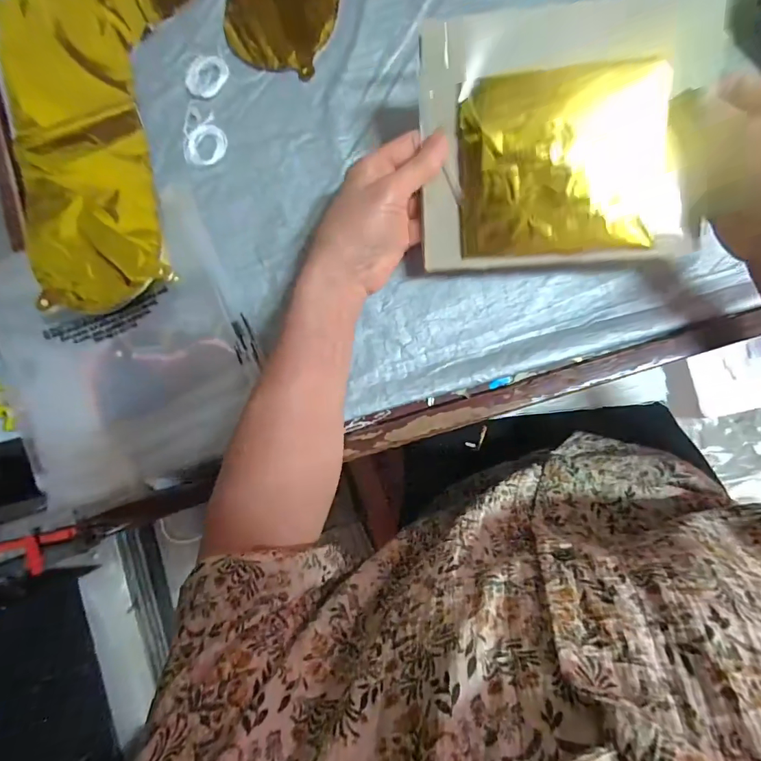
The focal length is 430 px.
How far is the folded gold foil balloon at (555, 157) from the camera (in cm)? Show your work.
Opposite edges: (457, 160), (673, 160)
Physical span ≈ 15.2 cm
Apparent span = 673 - 457 = 216 px
Depth = focal length * physical span / apparent span = 430 * 15.2 / 216 = 30.3 cm
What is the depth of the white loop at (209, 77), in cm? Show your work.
Opposite edges: (185, 77), (228, 77)
Physical span ≈ 4.2 cm
Apparent span = 228 - 185 = 43 px
Depth = focal length * physical span / apparent span = 430 * 4.2 / 43 = 42.0 cm
